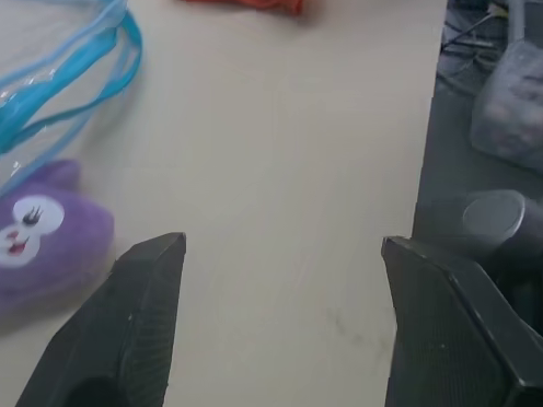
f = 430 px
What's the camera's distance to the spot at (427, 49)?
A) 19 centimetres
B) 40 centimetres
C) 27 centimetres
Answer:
B
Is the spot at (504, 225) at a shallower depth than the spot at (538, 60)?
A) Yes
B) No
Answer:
A
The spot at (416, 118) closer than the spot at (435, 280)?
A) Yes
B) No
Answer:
B
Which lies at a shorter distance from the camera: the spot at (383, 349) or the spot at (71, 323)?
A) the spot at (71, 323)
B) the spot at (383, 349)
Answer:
A
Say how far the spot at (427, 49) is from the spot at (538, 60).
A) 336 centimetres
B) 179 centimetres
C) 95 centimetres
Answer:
C
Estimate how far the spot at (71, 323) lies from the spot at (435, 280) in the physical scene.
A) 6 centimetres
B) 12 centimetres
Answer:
A
